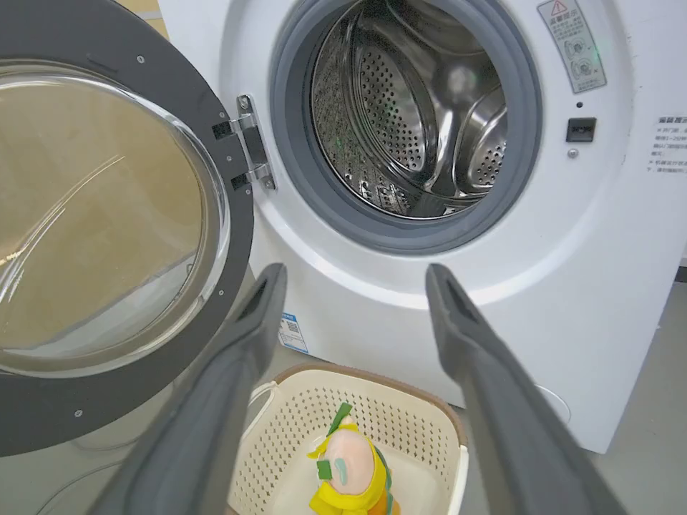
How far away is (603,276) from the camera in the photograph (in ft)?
1.16

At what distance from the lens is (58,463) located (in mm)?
669

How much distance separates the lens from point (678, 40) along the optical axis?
0.772 ft

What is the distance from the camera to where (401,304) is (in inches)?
20.70

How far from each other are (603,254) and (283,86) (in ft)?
1.36

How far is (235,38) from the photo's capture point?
44.5cm

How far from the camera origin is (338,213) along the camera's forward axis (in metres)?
0.53

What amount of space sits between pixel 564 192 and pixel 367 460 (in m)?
0.38

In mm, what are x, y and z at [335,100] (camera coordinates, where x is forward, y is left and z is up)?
(755, 17, 340)

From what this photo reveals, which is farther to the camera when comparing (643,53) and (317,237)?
(317,237)

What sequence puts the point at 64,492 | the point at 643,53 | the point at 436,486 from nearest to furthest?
1. the point at 643,53
2. the point at 436,486
3. the point at 64,492

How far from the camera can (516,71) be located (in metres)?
0.31

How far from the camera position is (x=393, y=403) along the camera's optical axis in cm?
52.7

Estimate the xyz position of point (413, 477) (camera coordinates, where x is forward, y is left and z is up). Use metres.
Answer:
(0.525, -0.105, -0.332)

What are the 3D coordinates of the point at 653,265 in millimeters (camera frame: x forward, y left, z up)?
(322, -295, -8)

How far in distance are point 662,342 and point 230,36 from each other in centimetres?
89.6

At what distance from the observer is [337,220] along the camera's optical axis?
1.732 ft

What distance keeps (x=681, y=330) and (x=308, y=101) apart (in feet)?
2.68

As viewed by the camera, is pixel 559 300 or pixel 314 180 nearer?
pixel 559 300

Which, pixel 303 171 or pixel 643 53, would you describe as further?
pixel 303 171

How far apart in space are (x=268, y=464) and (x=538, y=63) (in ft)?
2.02

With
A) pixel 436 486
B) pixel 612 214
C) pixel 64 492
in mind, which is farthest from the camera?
pixel 64 492

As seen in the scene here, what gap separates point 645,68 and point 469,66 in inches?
17.82
